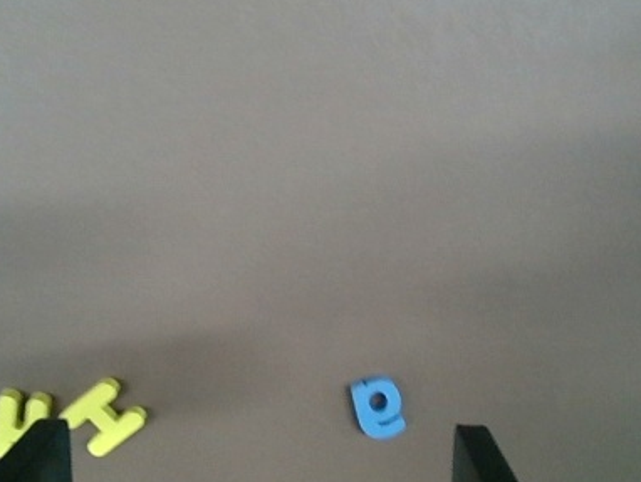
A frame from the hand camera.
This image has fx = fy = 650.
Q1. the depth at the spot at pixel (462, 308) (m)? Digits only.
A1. 0.338

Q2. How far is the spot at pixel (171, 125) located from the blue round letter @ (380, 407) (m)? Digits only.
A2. 0.177

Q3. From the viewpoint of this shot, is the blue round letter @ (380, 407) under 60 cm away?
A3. Yes.

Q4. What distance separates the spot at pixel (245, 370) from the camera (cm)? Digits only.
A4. 33.1

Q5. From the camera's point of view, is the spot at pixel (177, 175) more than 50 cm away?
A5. No.

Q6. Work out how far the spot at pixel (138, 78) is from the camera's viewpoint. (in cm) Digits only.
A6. 28.9

